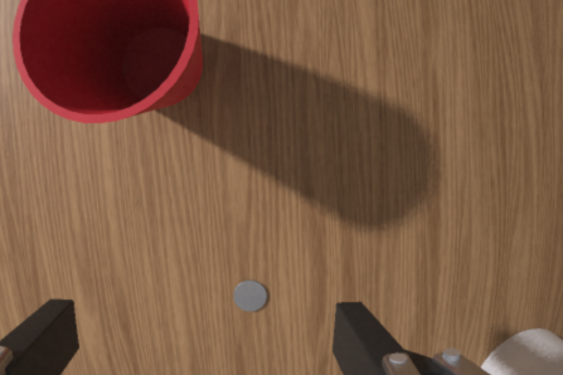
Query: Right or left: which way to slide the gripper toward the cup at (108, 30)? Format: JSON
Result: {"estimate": "left"}
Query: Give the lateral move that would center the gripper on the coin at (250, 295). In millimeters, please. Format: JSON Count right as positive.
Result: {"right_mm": 20}
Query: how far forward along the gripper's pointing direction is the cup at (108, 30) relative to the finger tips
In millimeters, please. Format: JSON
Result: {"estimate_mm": 76}
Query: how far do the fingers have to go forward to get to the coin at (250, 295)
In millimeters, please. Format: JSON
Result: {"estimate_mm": 107}
